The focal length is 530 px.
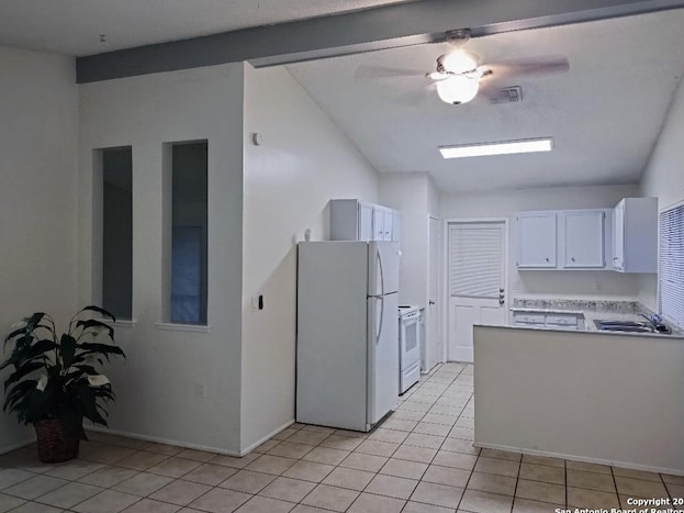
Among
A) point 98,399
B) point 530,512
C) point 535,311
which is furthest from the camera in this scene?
point 535,311

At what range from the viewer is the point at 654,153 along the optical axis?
506cm

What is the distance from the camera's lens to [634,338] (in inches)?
141

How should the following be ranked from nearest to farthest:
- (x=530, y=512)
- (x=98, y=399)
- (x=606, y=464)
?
(x=530, y=512) < (x=606, y=464) < (x=98, y=399)

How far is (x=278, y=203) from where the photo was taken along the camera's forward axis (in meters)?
4.22

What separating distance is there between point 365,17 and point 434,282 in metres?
4.08

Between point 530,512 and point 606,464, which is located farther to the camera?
point 606,464

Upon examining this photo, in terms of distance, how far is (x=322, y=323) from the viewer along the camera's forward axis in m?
4.47

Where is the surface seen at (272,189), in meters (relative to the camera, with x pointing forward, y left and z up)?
(4.14, 0.54, 0.52)

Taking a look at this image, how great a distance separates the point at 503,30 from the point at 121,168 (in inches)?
143

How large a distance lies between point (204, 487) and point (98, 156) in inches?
108

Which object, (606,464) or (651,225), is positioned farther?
(651,225)

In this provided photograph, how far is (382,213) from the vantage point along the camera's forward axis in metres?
5.80

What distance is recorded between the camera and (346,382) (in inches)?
173

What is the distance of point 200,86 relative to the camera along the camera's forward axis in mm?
3917

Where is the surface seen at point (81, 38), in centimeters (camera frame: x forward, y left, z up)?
(376, 184, 154)

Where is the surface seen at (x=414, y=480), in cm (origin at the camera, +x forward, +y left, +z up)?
(336, -46, -142)

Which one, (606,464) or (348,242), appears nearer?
(606,464)

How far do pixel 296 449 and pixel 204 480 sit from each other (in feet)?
2.49

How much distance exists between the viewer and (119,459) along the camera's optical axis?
12.1ft

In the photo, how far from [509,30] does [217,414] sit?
320 cm

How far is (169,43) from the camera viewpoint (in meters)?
3.96

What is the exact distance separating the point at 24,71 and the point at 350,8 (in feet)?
8.14
